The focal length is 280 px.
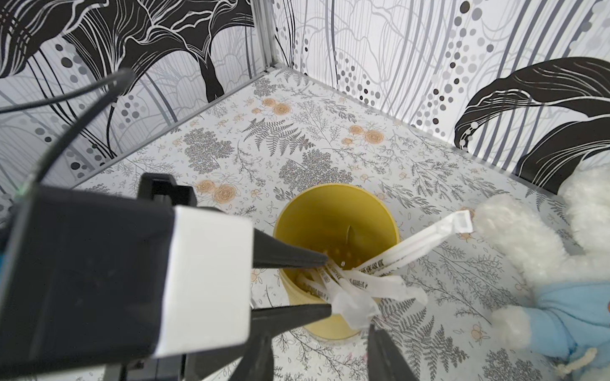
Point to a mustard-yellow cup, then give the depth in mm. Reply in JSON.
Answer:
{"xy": [332, 212], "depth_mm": 317}

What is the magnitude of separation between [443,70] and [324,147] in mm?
254

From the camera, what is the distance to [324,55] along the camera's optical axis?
0.668 m

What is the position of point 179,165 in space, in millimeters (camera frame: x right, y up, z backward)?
(-233, 43, -543)

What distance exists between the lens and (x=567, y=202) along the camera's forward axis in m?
0.350

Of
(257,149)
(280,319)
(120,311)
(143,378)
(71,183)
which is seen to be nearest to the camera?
(120,311)

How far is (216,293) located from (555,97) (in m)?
0.543

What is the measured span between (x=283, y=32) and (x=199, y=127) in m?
0.322

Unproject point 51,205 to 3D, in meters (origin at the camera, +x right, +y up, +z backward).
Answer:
(-0.045, -0.002, -0.053)

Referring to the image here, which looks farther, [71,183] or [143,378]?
[71,183]

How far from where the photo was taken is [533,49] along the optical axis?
1.279ft

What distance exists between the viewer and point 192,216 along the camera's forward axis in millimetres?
67

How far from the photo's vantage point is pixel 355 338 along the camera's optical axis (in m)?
0.345

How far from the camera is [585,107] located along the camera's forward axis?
38.3cm

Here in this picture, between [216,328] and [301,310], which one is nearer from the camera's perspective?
[216,328]

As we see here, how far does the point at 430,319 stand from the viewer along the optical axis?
0.351 m

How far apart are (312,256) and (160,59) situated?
0.606m

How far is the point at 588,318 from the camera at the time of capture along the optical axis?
10.71 inches
